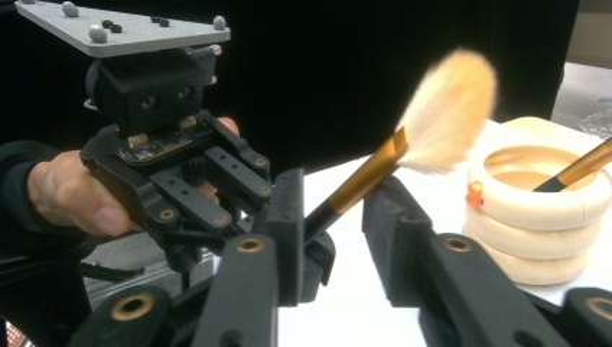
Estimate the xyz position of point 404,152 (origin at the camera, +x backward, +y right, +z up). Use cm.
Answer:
(-7.8, 2.5, 0.5)

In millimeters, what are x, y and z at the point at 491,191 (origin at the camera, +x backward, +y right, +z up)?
(-254, 151, -14)

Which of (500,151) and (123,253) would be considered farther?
(123,253)

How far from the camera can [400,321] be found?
0.273 m

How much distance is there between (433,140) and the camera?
73 mm

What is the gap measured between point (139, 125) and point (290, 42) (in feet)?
2.248

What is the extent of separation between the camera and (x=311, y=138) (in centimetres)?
89.8

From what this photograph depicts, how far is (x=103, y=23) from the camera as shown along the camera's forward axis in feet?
0.413

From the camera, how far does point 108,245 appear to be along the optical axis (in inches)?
60.45

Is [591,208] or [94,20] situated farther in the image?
[591,208]

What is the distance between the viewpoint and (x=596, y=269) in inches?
10.91

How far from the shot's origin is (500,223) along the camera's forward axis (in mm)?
261

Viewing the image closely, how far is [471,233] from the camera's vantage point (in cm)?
29.8

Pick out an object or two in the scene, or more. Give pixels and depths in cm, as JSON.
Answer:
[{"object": "cream ringed holder", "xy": [539, 217], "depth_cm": 23.3}, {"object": "slim makeup brush", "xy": [376, 169], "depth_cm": 8.3}]

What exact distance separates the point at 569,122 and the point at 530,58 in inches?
37.56

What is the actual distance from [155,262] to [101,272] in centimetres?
20.8

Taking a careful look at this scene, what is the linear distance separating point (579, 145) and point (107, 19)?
1.978ft

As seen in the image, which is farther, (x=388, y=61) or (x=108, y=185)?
(x=388, y=61)
